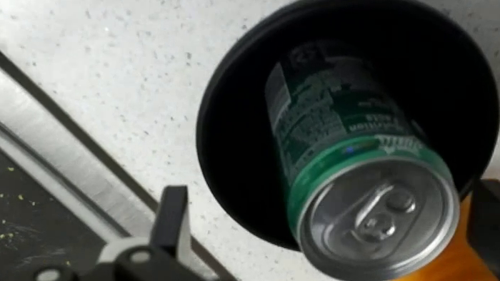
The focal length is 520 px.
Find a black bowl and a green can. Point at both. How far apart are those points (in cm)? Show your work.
Black bowl: pixel (233, 144), depth: about 25.0 cm
Green can: pixel (341, 115), depth: about 18.7 cm
Difference across the image: about 3.9 cm
Depth difference = 25.0 - 18.7 = 6.3 cm
Total distance = sqrt(difference across the image^2 + depth difference^2) = sqrt(3.9^2 + 6.3^2) = 7.4 cm
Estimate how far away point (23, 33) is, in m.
0.257
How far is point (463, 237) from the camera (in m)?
0.291
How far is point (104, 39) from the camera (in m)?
0.257
